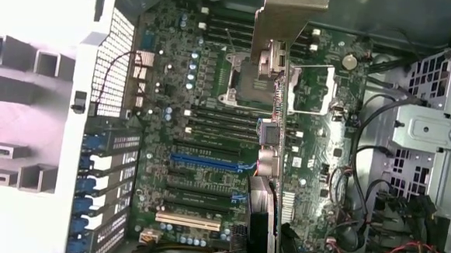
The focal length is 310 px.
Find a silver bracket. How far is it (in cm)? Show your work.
Location: (424, 129)
Opposite edges: (428, 151), (435, 109)
Size in the image = √((435 − 428)² + (151 − 109)²) = 43 px
Real size ≈ 4.8 cm
Distance from the camera = focal length × real size / size in the image = 310 × 4.8 / 43 = 34.6 cm
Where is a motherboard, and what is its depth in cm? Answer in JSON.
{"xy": [202, 99], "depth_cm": 40.8}
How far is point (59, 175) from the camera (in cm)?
26.0
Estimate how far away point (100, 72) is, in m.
0.278
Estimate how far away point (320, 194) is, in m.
0.418
